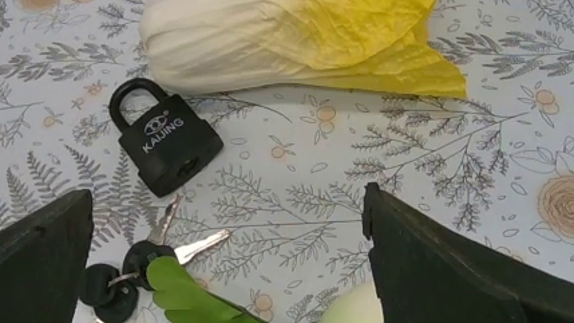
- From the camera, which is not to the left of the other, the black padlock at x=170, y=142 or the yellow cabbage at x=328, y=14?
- The yellow cabbage
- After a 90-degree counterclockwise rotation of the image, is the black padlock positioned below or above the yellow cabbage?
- Below
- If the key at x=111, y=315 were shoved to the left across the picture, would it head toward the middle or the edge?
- The edge
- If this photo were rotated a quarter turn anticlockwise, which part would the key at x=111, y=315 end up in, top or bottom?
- Bottom
